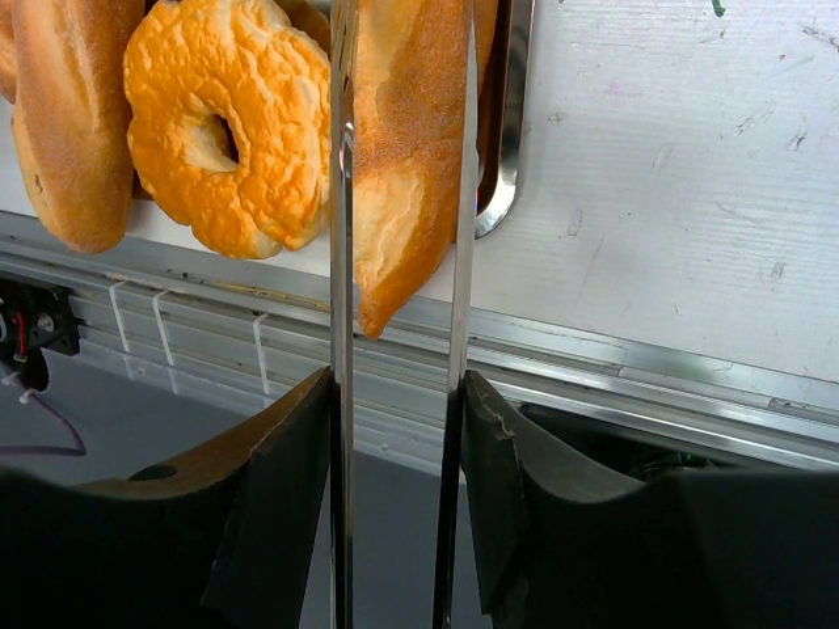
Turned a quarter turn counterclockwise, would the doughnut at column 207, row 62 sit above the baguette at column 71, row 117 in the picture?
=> yes
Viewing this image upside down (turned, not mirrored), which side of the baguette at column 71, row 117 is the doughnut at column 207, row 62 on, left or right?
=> left
